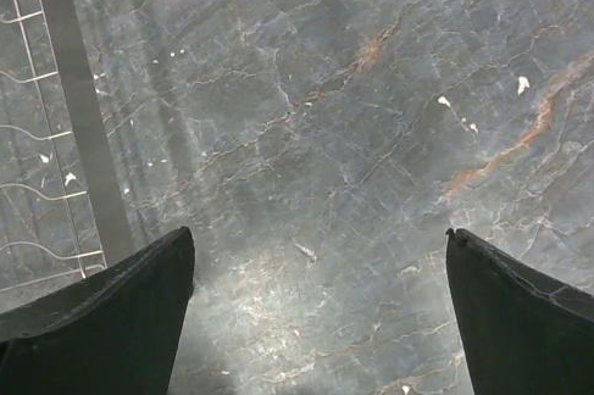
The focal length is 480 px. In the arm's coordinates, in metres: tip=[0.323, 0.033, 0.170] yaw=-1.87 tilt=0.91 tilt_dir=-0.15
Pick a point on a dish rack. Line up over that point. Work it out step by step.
Dish rack: at (29, 215)
Spot straight below the gripper: (367, 219)
Error right in the picture ≈ -0.250 m
Error up in the picture ≈ -0.001 m
Picture right, in the arm's axes = (cos(yaw), sin(yaw)) = (cos(-1.87), sin(-1.87)) = (-0.295, -0.956)
Picture up, in the arm's axes = (-sin(yaw), cos(yaw)) = (0.956, -0.295)
Move = error right × picture right + error up × picture up = -0.250 × (-0.295, -0.956) + (-0.001) × (0.956, -0.295) = (0.073, 0.239) m
New position = tip + move = (0.323, 0.033) + (0.073, 0.239) = (0.396, 0.272) m
Distance to move = √(0.073² + 0.239²) = 0.250 m
Lined up to begin with (within 0.02 m)? 0.250 ≥ 0.02, so no
